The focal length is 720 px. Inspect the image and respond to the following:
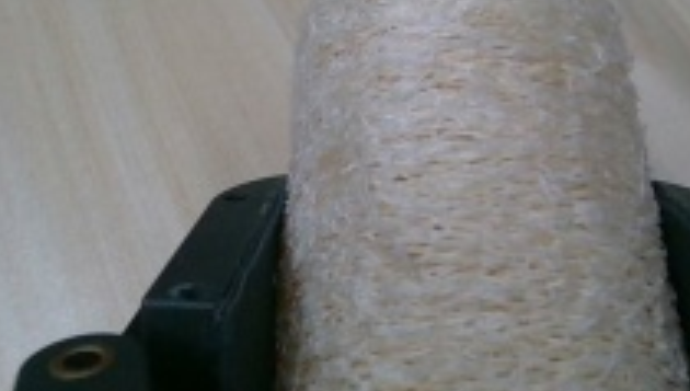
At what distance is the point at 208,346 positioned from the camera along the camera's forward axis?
6.7 centimetres

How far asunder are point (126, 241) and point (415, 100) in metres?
0.10

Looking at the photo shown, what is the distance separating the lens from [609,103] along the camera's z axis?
2.69 inches

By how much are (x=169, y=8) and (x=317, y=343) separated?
135 mm

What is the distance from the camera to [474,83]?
0.06m

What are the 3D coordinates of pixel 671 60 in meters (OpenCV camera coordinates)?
(0.075, -0.031, 0.158)

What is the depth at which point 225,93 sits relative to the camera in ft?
0.55

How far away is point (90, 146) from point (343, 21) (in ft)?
0.35

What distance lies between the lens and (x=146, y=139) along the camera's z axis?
0.16 metres

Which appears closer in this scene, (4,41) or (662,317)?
(662,317)

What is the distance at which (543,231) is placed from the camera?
0.06m

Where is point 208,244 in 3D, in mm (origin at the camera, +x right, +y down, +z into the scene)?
(-15, 5, 79)

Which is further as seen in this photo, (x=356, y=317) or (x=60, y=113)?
(x=60, y=113)

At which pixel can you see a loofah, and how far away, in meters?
[471,261], 0.059 meters

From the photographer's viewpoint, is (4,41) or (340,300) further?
(4,41)

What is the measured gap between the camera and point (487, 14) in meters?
0.07

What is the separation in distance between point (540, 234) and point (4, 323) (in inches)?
4.88

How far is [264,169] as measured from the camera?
157 millimetres
